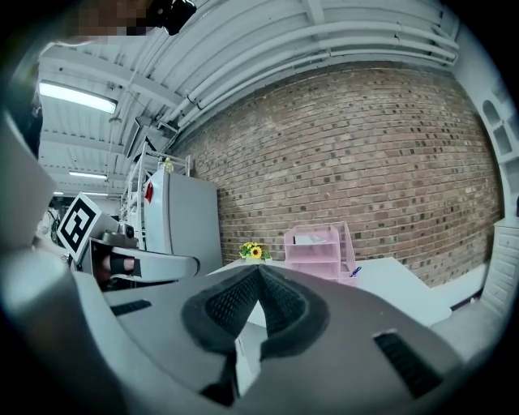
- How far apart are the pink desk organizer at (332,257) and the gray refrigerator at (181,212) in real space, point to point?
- 965 mm
